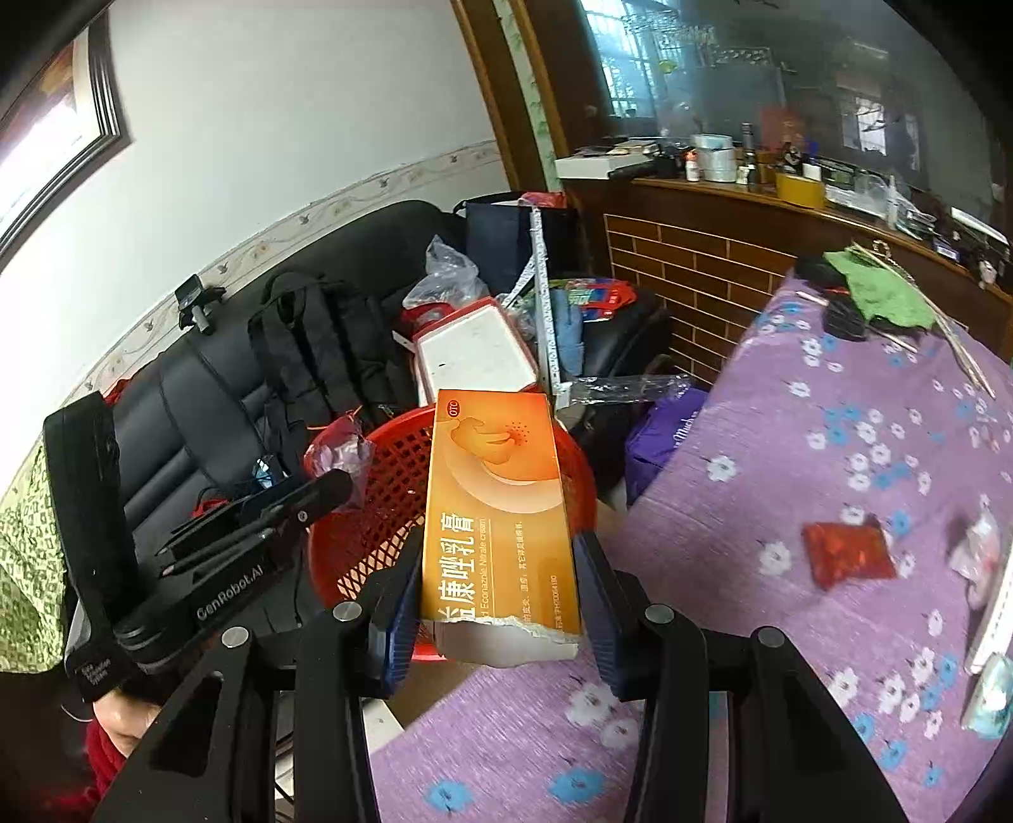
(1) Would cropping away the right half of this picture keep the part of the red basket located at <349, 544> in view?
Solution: Yes.
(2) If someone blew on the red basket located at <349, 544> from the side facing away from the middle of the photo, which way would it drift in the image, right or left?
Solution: Right.
